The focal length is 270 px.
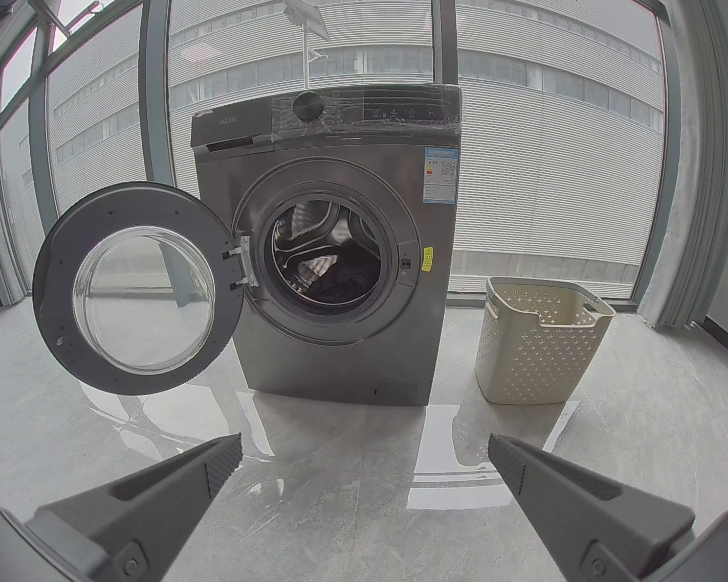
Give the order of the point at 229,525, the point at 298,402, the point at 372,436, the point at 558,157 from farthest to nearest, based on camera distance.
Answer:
the point at 558,157, the point at 298,402, the point at 372,436, the point at 229,525

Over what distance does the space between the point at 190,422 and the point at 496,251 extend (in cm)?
150.7

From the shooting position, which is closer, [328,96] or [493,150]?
[328,96]

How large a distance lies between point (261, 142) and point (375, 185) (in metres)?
0.254

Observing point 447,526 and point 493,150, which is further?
point 493,150

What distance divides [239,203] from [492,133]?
112.0 cm

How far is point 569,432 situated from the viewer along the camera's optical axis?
622 millimetres

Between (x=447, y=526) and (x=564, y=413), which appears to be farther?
(x=564, y=413)

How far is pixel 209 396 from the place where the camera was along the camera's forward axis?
79.4 centimetres

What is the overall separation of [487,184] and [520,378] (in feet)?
2.936

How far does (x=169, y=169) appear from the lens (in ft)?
3.962

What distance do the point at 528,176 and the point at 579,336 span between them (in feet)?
2.812

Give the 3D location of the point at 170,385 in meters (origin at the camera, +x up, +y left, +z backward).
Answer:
(-0.214, 0.448, -0.504)

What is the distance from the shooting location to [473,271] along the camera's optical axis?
1.350 meters

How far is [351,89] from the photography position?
443mm

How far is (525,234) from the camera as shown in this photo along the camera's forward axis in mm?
1236

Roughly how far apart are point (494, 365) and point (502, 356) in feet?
0.143

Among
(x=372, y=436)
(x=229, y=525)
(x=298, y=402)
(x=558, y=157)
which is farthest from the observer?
(x=558, y=157)

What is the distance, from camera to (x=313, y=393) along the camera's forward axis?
2.567ft

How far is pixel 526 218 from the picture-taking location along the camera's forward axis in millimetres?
1200

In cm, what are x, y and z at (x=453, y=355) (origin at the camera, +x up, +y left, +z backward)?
(-25.3, -35.5, -100.7)

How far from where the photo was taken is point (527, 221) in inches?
47.48

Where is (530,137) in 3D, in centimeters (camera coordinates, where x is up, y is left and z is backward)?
(72.6, -77.4, -102.5)
